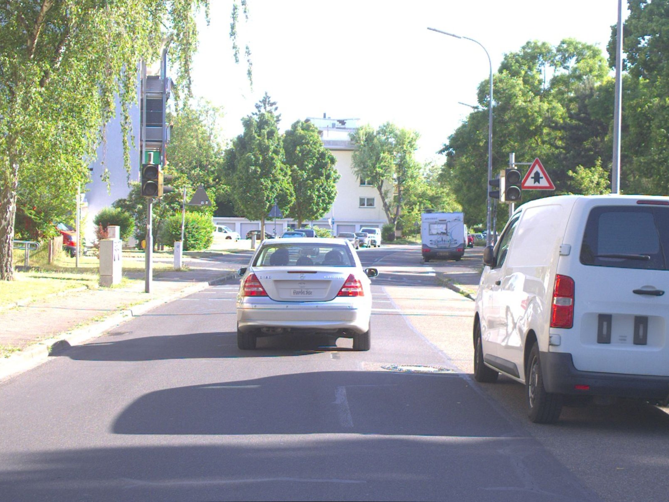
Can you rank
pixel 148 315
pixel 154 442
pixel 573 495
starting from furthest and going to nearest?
pixel 148 315
pixel 154 442
pixel 573 495

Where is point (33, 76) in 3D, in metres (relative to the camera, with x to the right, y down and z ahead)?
(-6.24, -3.59, 29.56)

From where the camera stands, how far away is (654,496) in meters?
8.63

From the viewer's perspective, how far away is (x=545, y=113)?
72.6m

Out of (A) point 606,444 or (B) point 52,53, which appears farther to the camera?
(B) point 52,53

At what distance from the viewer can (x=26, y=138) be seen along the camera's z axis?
29764 mm

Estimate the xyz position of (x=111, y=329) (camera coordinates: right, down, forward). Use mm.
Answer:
(-3442, 1207, 22094)

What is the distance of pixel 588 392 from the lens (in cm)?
1103

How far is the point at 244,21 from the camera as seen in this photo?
101 feet

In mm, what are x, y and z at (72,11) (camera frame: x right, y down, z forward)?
(-5574, -5049, 30343)

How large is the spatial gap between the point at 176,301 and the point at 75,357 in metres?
12.5

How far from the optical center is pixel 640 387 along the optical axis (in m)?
10.9

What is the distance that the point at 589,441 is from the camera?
10.8 meters

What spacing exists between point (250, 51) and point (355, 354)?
14.7 meters

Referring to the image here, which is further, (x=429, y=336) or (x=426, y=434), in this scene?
(x=429, y=336)

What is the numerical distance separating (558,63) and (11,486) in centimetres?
7029

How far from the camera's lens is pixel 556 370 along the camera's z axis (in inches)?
441

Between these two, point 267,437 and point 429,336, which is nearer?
point 267,437

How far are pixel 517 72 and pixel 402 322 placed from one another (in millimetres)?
51496

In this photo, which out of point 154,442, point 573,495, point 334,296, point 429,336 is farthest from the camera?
point 429,336

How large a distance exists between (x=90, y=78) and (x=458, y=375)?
58.9ft

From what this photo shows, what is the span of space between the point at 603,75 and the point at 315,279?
183ft

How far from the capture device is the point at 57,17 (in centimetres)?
3027
